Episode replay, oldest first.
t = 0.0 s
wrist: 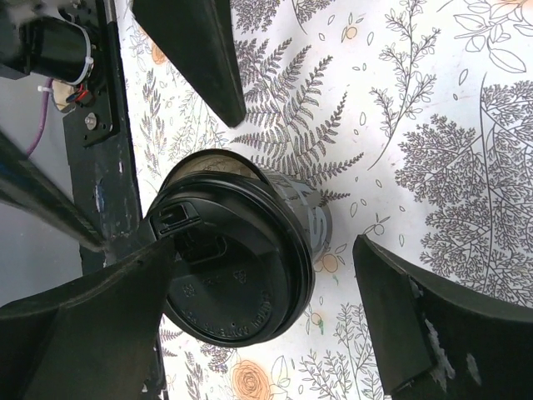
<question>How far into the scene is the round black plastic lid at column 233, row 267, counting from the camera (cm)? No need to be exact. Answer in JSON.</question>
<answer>{"answer_cm": 14}</answer>
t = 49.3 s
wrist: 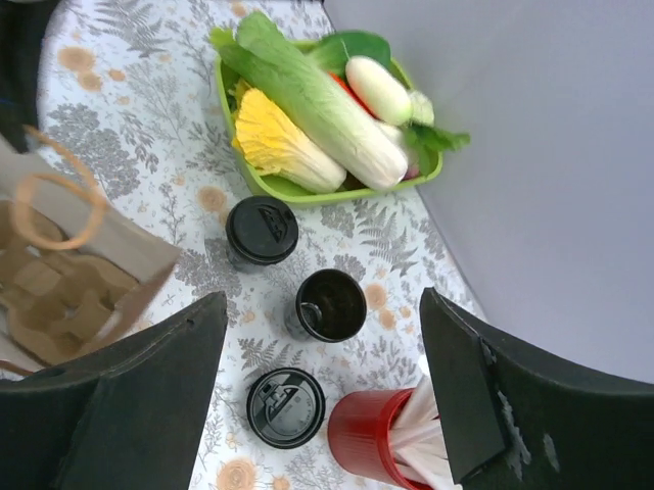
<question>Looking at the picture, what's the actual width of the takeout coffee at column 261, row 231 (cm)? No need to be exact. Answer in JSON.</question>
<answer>{"answer_cm": 9}</answer>
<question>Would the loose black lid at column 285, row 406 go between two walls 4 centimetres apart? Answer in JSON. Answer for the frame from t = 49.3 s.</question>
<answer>{"answer": false}</answer>
